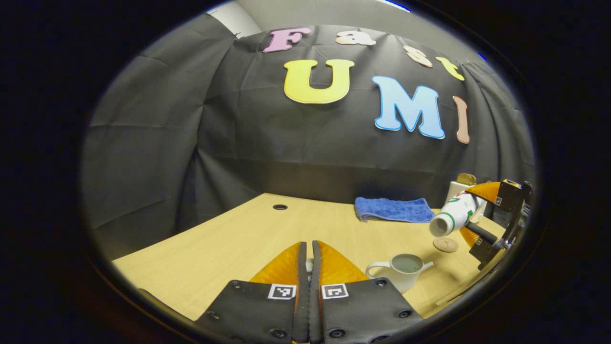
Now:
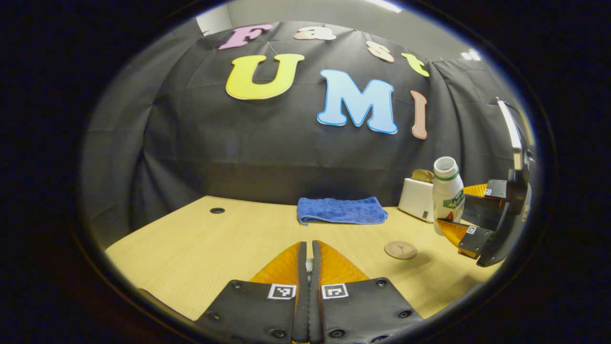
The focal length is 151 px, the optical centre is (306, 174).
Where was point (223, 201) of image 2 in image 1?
[283, 199]
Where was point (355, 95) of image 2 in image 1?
[406, 101]
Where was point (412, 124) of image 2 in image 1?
[457, 129]
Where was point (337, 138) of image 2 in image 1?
[392, 142]
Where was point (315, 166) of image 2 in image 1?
[374, 167]
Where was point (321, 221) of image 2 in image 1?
[379, 219]
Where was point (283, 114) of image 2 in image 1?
[342, 118]
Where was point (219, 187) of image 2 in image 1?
[279, 185]
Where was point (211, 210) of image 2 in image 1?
[274, 206]
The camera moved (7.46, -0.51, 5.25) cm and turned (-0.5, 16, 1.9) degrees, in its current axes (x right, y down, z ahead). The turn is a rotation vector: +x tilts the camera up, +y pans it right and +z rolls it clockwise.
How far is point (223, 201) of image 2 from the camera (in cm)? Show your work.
In image 1: (283, 199)
Lens distortion: too large to triangulate
Depth ≈ 58.4 cm
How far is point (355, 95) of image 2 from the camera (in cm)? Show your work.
In image 1: (406, 101)
Lens distortion: too large to triangulate
Depth ≈ 55.6 cm
